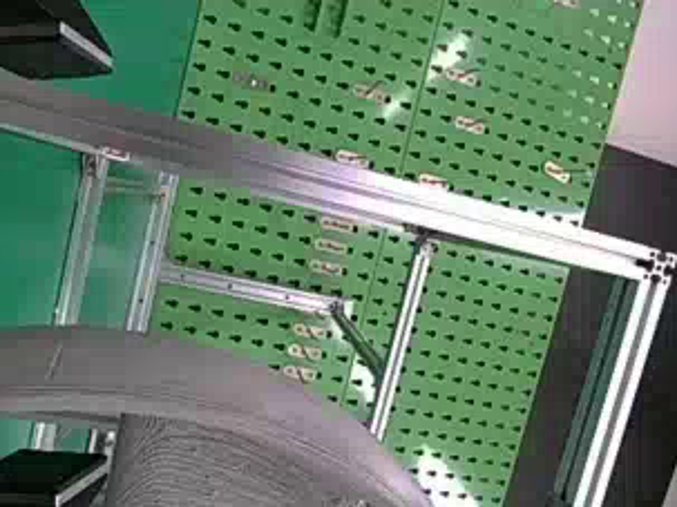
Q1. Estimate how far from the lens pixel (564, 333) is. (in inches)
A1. Depth: 50.2 in.

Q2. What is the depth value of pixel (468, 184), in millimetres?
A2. It's 1139 mm away.

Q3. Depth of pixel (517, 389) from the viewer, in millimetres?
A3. It's about 1219 mm away.

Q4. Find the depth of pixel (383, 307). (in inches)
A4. I'd say 44.6 in.

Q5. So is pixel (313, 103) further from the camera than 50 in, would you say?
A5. No

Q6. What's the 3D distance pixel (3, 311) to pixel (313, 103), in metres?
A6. approx 0.762 m

